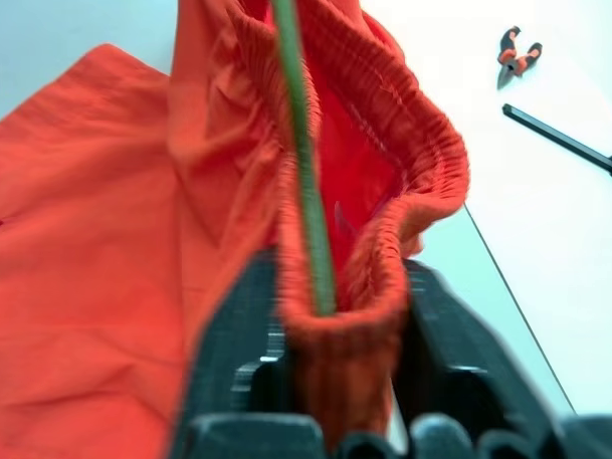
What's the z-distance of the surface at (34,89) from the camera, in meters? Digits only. 0.245
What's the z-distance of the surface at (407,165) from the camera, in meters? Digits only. 0.096
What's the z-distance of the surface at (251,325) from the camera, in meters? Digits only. 0.060
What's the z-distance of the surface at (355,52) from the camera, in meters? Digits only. 0.097
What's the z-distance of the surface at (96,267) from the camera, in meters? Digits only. 0.201
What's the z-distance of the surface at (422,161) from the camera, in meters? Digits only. 0.092
